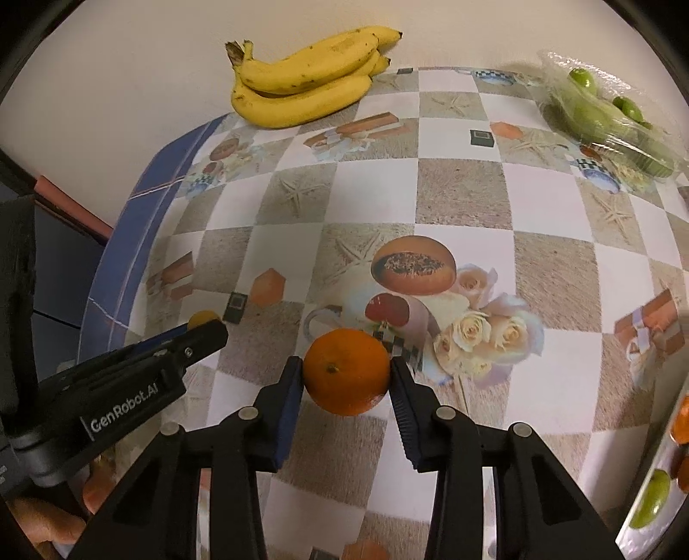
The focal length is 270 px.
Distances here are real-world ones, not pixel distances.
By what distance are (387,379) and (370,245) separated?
0.313 ft

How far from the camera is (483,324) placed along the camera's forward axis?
0.440ft

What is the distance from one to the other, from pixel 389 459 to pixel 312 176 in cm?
21.8

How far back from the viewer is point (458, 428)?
6.5 cm

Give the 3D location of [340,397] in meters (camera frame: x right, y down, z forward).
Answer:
(-0.001, 0.041, 0.102)

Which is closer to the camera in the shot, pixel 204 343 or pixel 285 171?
pixel 204 343

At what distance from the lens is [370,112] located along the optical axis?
0.22 metres

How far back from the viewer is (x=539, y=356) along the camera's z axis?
4.59 inches

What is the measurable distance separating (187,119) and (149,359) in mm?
510

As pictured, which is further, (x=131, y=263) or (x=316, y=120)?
(x=131, y=263)

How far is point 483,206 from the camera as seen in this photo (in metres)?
0.15

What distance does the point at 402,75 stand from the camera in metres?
0.23

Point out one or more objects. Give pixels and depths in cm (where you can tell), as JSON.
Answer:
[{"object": "clear plastic wrap", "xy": [603, 112]}, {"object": "shiny dish", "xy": [648, 535]}, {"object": "yellow fruit", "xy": [202, 318], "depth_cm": 15.4}, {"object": "orange", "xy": [346, 370], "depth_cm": 10.1}]

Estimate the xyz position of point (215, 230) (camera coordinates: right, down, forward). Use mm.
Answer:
(-124, -64, 232)

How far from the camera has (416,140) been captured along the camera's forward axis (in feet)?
0.62

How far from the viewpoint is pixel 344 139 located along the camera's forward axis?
214 millimetres

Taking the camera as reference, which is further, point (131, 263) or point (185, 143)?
point (185, 143)
